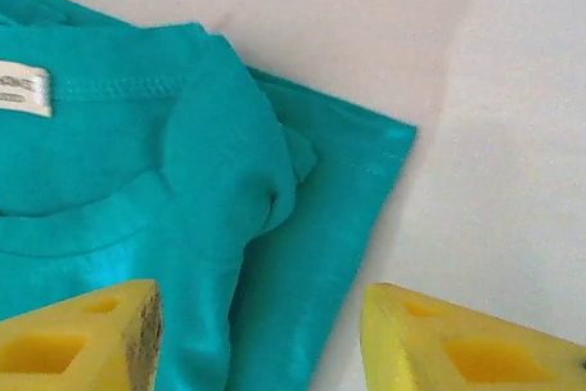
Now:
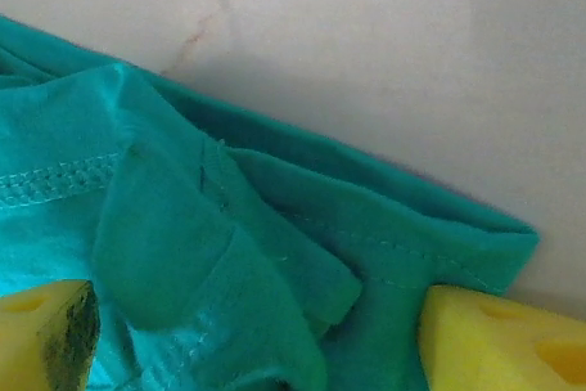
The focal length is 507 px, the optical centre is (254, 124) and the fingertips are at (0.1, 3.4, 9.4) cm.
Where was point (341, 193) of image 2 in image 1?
[310, 102]
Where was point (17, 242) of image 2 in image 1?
[94, 129]
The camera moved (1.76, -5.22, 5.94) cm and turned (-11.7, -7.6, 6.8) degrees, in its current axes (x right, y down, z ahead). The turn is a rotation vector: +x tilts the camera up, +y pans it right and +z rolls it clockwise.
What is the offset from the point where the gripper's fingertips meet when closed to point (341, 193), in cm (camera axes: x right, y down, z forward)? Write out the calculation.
Match in image 1: (310, 102)
Lens distortion: small
Corrected for the turn = (310, 102) rotated by (11.7, 7.6, -6.8) degrees = (373, -17)
Parallax in y = -17 - 193 = -210 px
Pixels from centre = -17 - 124 = -141 px
Depth = (focal length * move down - pixels from centre * move ahead) / parallax = (507 * (-5.22) - (-141) * 5.94) / (-210) = (-2646.54 - (-837.54)) / (-210) = -1809 / (-210) = 8.6 cm
Right of the camera = (x - centre x) * depth / focal length = (341 - 254) * 8.6 / 507 = 1.5 cm
Down from the camera = (y - centre y) * depth / focal length = (193 - 124) * 8.6 / 507 = 1.2 cm
From the fingertips = (right, down, depth) - fingertips = (1.5, 1.2, 8.6) - (0.1, 3.4, 9.4) = (1.4, -2.2, -0.8) cm
Between the fingers? no
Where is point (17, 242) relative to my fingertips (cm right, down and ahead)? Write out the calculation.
Match in image 1: (94, 129)
Lens distortion: small
Corrected for the turn = (94, 129) rotated by (11.7, 7.6, -6.8) degrees = (159, 41)
Parallax in y = 41 - 242 = -201 px
Pixels from centre = 41 - 124 = -83 px
Depth = (focal length * move down - pixels from centre * move ahead) / parallax = (507 * (-5.22) - (-83) * 5.94) / (-201) = (-2646.54 - (-493.02)) / (-201) = -2153.52 / (-201) = 10.7 cm
Right of the camera = (x - centre x) * depth / focal length = (17 - 254) * 10.7 / 507 = -5.0 cm
Down from the camera = (y - centre y) * depth / focal length = (242 - 124) * 10.7 / 507 = 2.5 cm
From the fingertips = (right, down, depth) - fingertips = (-5.0, 2.5, 10.7) - (0.1, 3.4, 9.4) = (-5.1, -0.9, 1.3) cm
Between the fingers? no
